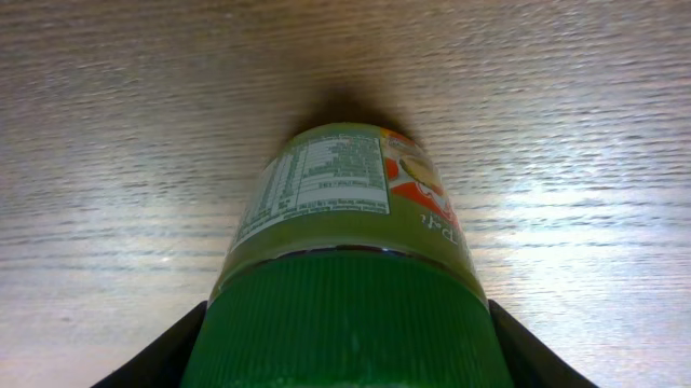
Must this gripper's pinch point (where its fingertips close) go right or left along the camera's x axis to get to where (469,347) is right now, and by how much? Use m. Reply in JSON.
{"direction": "right", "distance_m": 0.022}

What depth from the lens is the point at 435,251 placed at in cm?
7.3

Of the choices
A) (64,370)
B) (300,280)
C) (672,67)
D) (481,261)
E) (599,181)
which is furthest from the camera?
(64,370)

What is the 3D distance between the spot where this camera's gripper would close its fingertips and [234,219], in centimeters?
6.6

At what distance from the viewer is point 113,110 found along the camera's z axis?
11.5 cm

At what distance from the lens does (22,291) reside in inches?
6.84

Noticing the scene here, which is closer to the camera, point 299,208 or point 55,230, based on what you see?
point 299,208

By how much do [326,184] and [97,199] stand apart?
108 millimetres

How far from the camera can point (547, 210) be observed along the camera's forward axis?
13.0cm

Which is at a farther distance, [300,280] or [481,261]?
[481,261]

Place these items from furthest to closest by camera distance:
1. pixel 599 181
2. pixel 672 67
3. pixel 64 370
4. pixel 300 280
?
pixel 64 370, pixel 599 181, pixel 672 67, pixel 300 280

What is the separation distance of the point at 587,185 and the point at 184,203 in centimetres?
14.9

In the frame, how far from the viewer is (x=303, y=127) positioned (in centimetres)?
11.5

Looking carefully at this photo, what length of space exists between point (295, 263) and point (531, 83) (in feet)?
0.29

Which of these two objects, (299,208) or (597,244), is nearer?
(299,208)

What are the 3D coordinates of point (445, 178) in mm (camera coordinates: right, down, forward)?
(36, -5, 124)

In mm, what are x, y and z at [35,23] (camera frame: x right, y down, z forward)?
(-89, -49, 101)

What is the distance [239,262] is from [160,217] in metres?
0.08

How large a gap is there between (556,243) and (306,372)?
0.413 feet

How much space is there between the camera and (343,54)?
102mm

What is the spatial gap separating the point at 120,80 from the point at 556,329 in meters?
0.21

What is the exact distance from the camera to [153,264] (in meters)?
0.16

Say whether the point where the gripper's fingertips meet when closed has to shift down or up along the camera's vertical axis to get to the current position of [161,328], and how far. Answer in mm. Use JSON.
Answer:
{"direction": "down", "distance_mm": 37}

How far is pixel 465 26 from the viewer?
9.6 cm

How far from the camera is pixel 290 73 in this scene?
0.11 meters

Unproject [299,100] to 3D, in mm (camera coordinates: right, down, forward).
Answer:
(-13, -29, 110)

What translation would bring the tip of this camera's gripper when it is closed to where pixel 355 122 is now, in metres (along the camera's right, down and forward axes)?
(0.005, -0.058, 0.019)
